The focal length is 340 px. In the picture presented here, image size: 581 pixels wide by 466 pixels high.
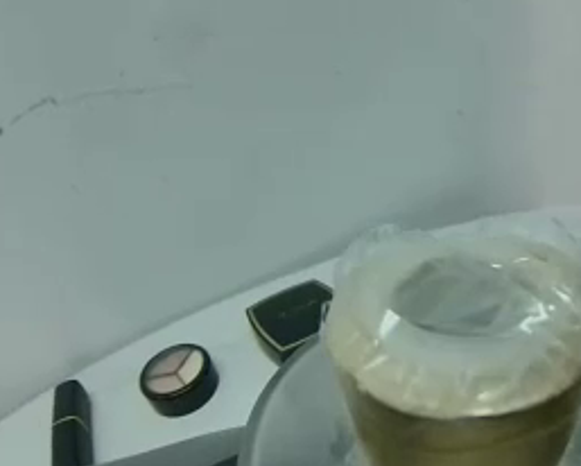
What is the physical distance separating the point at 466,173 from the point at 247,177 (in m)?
0.310

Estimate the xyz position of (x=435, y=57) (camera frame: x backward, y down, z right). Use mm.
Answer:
(-351, -210, 152)

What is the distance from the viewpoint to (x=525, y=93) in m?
0.449

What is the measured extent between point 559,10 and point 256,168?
2.007 feet

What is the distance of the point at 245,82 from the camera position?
0.281 metres

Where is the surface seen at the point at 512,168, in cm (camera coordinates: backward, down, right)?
(-48.9, -11.8, 36.3)

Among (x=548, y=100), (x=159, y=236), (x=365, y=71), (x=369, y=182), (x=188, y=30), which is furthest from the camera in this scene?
(x=548, y=100)

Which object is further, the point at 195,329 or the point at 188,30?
the point at 195,329

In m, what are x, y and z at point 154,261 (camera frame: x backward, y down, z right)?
(-0.290, 0.021, -0.109)

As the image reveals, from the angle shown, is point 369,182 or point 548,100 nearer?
point 369,182

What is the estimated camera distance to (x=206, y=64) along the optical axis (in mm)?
264

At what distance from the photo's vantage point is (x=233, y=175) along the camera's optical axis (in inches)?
11.83

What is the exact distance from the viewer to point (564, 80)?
49.8cm

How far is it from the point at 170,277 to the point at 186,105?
134 mm

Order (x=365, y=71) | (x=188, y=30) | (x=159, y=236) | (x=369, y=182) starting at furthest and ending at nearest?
1. (x=369, y=182)
2. (x=365, y=71)
3. (x=159, y=236)
4. (x=188, y=30)

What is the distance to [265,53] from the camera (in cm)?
27.9

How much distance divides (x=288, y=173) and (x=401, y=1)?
214 mm

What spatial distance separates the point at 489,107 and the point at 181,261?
43.4 cm

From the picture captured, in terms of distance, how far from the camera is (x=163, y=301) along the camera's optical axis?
0.301 metres

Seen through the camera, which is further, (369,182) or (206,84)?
(369,182)

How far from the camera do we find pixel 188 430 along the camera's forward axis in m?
0.204

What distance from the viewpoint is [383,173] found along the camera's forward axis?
1.210 feet

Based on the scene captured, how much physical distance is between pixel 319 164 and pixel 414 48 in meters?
0.169
